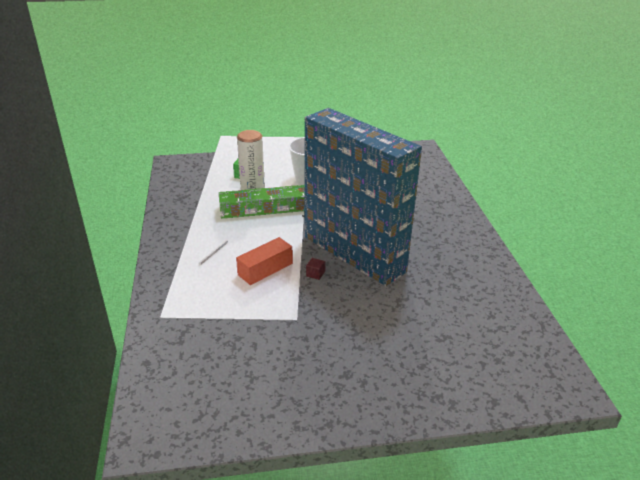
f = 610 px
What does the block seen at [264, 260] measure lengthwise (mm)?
Roughly 110 millimetres
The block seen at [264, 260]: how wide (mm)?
Roughly 53 millimetres
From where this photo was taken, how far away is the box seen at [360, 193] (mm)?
Roughly 1012 millimetres
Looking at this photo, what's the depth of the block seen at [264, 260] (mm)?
Roughly 1057 millimetres
